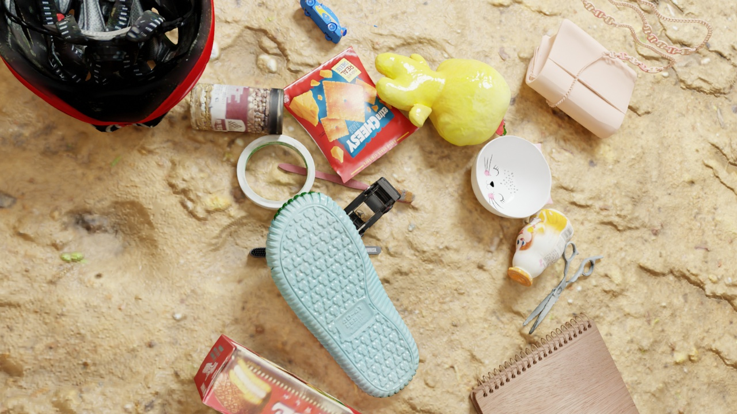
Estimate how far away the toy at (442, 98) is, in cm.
70.7
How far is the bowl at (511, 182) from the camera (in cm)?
73.1
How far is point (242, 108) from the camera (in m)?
0.605
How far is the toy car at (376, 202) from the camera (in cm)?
66.7
